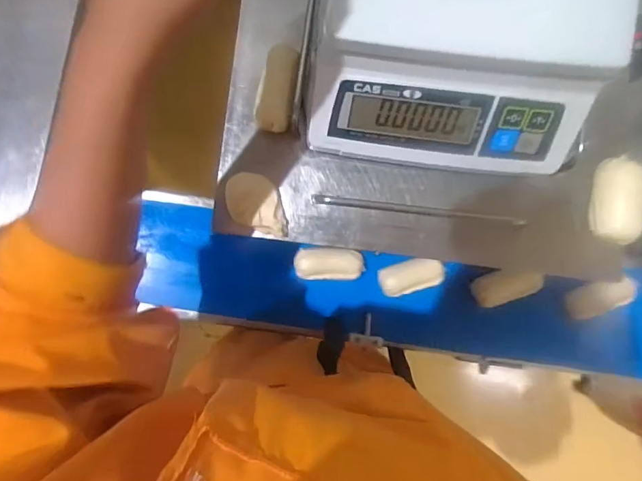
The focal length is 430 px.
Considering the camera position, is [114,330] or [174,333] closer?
[114,330]

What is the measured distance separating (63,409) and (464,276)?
54.5 cm

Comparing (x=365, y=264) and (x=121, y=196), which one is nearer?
(x=121, y=196)

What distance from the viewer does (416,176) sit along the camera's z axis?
0.459m

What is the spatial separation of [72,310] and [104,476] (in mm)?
106

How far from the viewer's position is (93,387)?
25.1cm

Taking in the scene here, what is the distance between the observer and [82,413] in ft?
0.775

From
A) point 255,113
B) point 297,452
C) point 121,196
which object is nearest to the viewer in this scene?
point 297,452

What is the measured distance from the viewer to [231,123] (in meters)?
0.365

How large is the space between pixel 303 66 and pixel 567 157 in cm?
25.9

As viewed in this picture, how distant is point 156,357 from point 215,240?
0.938 feet

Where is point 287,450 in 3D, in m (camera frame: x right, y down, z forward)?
(-0.017, 0.097, 0.211)

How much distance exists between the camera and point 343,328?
64.7 centimetres

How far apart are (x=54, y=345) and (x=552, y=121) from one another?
0.421 metres

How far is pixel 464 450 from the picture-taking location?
25.0 centimetres

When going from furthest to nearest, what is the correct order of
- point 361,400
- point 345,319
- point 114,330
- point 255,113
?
1. point 345,319
2. point 255,113
3. point 361,400
4. point 114,330

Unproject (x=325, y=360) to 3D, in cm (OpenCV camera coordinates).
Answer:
(0.3, 16.8, 63.7)

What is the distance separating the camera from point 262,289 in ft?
2.059

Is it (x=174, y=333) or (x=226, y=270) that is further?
(x=226, y=270)

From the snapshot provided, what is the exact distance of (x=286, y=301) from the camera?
642mm

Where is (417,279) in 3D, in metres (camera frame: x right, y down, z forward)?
(0.133, 0.052, 0.634)

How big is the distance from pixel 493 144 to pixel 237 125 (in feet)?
0.780

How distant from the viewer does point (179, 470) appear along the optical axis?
0.181 meters
